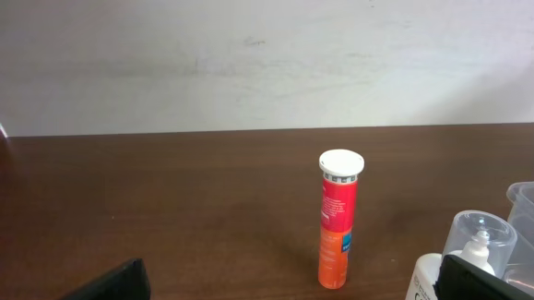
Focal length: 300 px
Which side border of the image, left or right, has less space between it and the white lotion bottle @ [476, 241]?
right
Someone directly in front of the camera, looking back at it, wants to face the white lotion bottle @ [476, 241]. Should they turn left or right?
left
